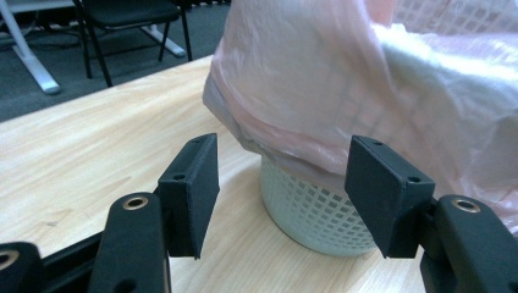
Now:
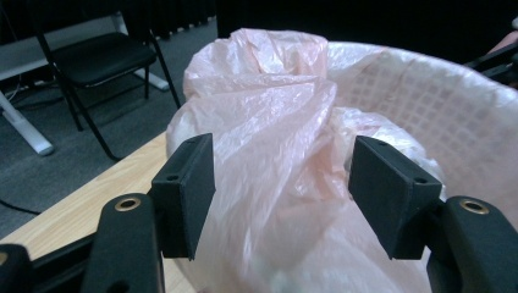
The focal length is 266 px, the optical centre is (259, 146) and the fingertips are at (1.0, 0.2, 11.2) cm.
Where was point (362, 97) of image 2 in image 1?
[405, 22]
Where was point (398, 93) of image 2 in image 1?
[443, 18]
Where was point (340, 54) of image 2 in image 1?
out of view
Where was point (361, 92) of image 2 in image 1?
[405, 16]
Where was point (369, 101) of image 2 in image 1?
[411, 27]
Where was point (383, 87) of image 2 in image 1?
[428, 11]
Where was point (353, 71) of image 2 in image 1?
out of view
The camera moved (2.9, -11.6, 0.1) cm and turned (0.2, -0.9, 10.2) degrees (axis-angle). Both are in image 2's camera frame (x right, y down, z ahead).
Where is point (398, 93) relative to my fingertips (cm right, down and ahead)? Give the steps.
Same point in image 1: (443, 18)
Lens distortion: small
Corrected for the turn = (443, 18) rotated by (-0.2, 0.9, -10.2) degrees = (423, -13)
Shift in y = -13 − 93 = -106 px
Pixels from centre = -13 − 146 = -159 px
Depth = (focal length × move down − pixels from centre × move ahead) ÷ shift = (266 × (-11.6) − (-159) × 0.1) ÷ (-106) = (-3085.6 − (-15.9)) ÷ (-106) = -3069.7 ÷ (-106) = 29.0 cm
Right of the camera ≈ 15.3 cm
Down from the camera ≈ -5.9 cm
From the fingertips = (right, down, depth) − fingertips = (15.3, -5.9, 29.0) − (1.0, 0.2, 11.2) = (14.3, -6.1, 17.8) cm
Is that point where the fingertips would close? no
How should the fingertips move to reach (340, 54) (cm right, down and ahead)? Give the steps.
Same point in image 1: out of view, so can't triangulate
Estimated depth ≈ 28.4 cm
Right of the camera = (x − centre x) × depth ÷ focal length = (340 − 259) × 28.4 ÷ 266 = 8.6 cm
Down from the camera = (y − centre y) × depth ÷ focal length = (54 − 146) × 28.4 ÷ 266 = -9.8 cm
From the fingertips = (right, down, depth) − fingertips = (8.6, -9.8, 28.4) − (1.0, 0.2, 11.2) = (7.6, -10.0, 17.2) cm
Is that point where the fingertips would close? no
